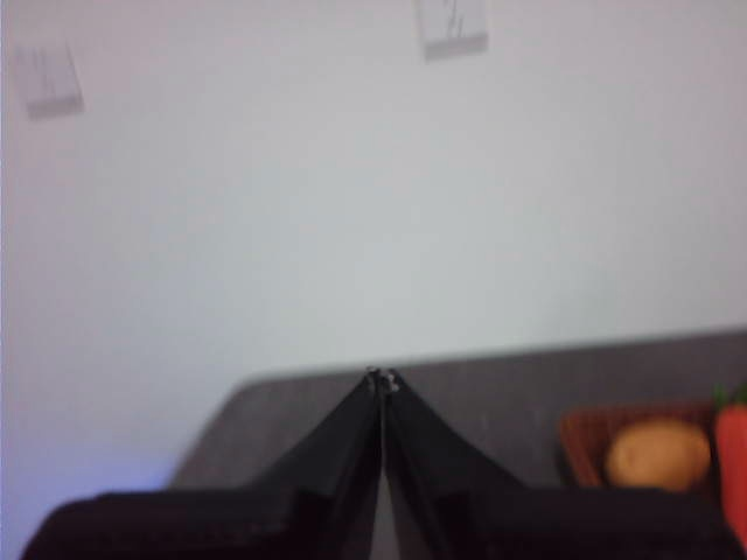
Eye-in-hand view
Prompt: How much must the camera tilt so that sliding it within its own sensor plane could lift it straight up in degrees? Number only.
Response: 16

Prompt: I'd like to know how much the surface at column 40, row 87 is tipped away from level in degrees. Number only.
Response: 89

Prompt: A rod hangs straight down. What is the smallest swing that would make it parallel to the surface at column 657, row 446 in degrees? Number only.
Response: 65

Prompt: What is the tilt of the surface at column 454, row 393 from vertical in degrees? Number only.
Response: 90

